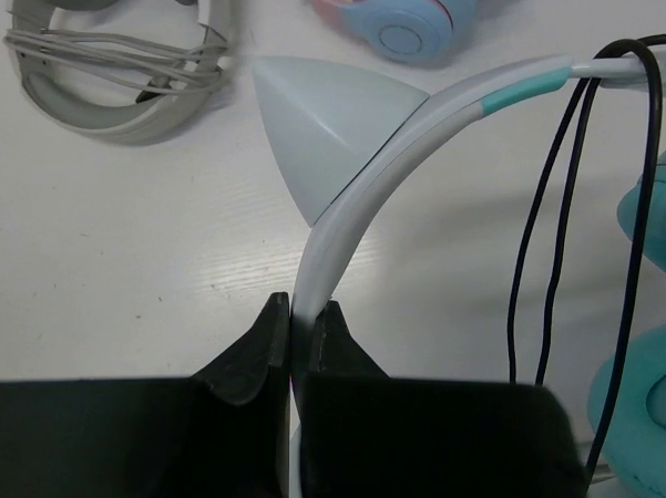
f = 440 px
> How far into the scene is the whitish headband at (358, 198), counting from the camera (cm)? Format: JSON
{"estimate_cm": 11.4}
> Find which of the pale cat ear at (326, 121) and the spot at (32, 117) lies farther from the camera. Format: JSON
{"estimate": "spot at (32, 117)"}
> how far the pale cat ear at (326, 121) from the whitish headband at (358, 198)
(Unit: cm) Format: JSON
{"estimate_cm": 2.2}
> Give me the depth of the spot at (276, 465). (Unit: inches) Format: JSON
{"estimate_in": 3.0}
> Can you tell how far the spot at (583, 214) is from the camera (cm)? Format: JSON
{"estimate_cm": 33.0}
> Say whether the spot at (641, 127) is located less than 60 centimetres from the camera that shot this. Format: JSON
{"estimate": true}
